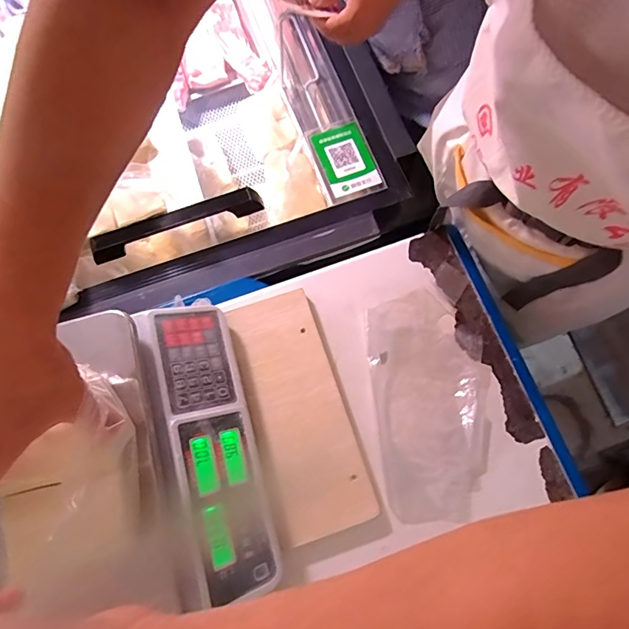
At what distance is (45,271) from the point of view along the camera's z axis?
0.296 m

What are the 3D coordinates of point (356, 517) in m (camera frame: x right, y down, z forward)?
(0.050, 0.240, 0.509)

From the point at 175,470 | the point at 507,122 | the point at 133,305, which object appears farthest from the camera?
the point at 133,305

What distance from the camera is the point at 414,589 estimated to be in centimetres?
18.9

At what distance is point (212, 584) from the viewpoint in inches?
16.55

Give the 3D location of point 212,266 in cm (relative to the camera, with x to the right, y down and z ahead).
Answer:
(-15.5, -7.3, 65.8)

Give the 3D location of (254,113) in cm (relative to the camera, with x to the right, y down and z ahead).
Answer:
(-16.1, -53.9, 115.4)

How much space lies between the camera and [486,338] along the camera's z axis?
0.587m

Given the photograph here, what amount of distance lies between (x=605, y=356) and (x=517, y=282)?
651 mm

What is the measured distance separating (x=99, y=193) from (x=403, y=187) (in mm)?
508

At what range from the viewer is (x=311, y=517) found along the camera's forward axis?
50.7 cm

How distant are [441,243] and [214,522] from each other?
0.464 meters

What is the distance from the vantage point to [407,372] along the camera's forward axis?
568 millimetres

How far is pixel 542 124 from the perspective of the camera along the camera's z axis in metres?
0.298

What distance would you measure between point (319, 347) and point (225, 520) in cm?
22.9

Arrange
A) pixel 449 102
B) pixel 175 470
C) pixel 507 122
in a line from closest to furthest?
pixel 507 122 → pixel 175 470 → pixel 449 102

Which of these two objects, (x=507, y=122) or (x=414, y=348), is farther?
(x=414, y=348)

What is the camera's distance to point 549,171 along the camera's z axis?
0.349 metres

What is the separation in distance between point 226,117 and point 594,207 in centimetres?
98.7

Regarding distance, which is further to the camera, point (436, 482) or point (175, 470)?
point (436, 482)

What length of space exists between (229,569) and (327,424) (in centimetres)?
18.8

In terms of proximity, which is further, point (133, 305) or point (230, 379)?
point (133, 305)

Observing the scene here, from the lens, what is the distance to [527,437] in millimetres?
554
